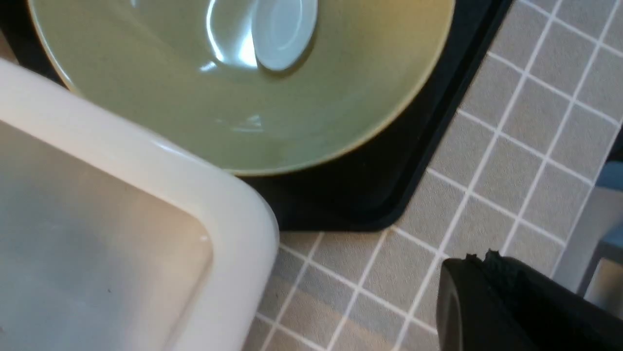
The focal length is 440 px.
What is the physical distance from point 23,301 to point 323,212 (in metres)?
0.21

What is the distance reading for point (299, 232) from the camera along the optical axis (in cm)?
30.5

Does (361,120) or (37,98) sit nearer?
(37,98)

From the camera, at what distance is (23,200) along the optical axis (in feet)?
0.97

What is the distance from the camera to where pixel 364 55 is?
0.28 m

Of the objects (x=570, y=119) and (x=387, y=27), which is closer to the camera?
(x=387, y=27)

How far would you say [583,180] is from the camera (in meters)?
0.32

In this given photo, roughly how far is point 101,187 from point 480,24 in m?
0.29

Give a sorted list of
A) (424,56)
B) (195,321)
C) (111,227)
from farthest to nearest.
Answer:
1. (111,227)
2. (424,56)
3. (195,321)

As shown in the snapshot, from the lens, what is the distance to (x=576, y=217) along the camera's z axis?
31.7 cm

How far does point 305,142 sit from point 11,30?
213mm

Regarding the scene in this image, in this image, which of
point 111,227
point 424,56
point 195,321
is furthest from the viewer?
point 111,227

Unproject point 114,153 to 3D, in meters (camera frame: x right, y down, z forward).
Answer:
(-0.073, -0.010, 0.161)

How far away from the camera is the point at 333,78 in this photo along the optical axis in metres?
0.29

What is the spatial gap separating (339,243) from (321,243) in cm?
1.2

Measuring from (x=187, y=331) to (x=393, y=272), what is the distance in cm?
18.1

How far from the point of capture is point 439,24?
0.23 meters

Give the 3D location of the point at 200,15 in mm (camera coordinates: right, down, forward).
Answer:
(-77, -112, 299)

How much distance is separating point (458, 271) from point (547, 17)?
29.7 cm

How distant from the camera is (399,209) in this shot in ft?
0.99

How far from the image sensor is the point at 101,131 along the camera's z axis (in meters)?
0.16

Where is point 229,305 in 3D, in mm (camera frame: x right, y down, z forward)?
(-30, 45, 159)

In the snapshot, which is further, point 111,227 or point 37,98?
point 111,227
